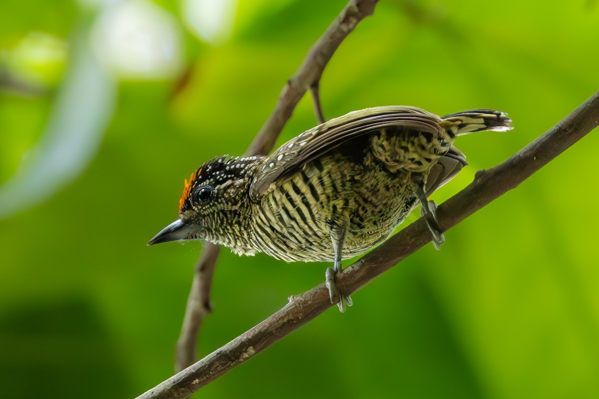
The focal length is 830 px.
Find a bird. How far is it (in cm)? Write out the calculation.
Location: (330, 186)
Edges: (148, 243), (510, 126)
Apparent size = √((510 - 148)² + (243 - 126)²) = 380 px
Real size ≈ 8.6 cm
Depth = focal length · real size / apparent size = 830 · 8.6 / 380 = 18.8 cm
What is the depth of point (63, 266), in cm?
23.9
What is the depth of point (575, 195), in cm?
21.5
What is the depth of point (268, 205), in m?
0.192
